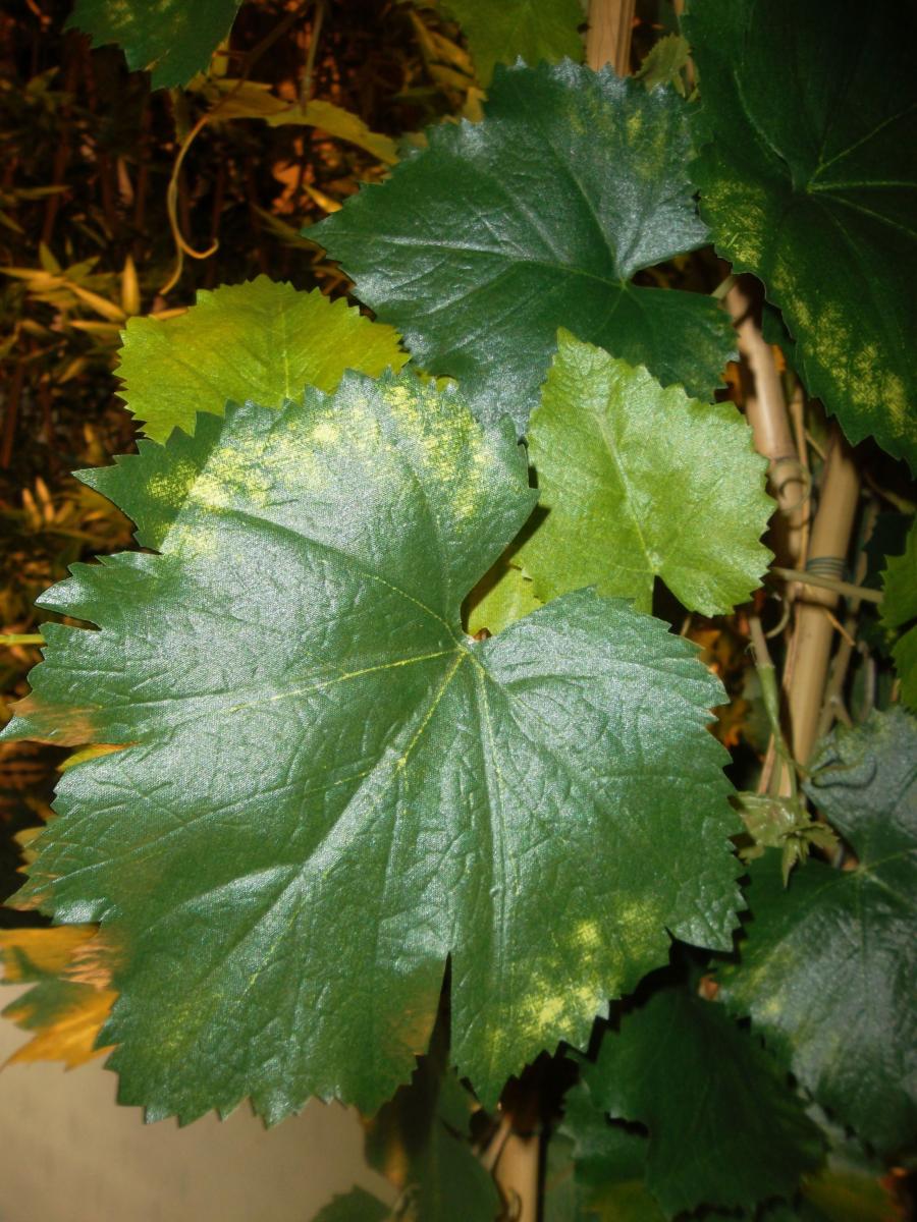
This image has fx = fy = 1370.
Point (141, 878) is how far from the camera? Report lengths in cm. 36.2 centimeters from the camera.
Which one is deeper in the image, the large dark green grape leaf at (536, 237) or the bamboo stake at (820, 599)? Probably the bamboo stake.
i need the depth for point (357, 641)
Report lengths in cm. Roughly 38.2 centimeters.
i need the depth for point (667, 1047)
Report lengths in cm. About 45.8 centimeters from the camera.
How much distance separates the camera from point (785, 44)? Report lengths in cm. 41.9 centimeters from the camera.
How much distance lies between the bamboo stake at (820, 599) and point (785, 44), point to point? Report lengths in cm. Roughly 19.3 centimeters.
